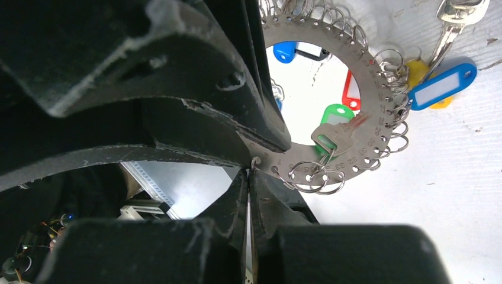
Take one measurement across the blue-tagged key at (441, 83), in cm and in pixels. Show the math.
Physical size ≈ 1.9 cm
Edges: (437, 76), (448, 97)
Size in the image = √((448 − 437)² + (97 − 76)²) = 24 px
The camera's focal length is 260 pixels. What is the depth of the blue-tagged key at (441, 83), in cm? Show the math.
Depth = focal length × physical size / size in the image = 260 × 1.9 / 24 = 20.6 cm
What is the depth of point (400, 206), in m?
0.292
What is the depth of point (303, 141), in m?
0.309
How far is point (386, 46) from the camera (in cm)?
20.0
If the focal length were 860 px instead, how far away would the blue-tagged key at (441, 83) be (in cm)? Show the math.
Depth = focal length × physical size / size in the image = 860 × 1.9 / 24 = 68.1 cm
